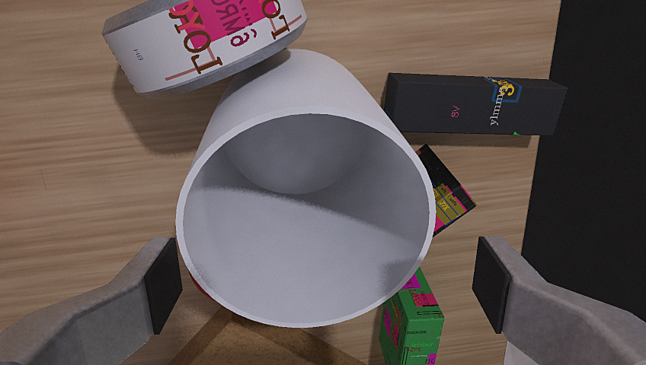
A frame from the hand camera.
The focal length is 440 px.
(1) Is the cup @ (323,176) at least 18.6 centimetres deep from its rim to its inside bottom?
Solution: no
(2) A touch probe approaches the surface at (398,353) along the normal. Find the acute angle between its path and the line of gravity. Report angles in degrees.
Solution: 89
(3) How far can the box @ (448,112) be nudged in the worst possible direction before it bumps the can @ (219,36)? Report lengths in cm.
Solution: 6.3
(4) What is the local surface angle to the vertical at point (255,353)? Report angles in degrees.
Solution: 90
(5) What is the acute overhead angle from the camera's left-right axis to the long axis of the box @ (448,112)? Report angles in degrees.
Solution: 4
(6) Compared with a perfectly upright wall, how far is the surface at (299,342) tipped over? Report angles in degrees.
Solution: 0
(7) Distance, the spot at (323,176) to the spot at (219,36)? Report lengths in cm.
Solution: 13.4
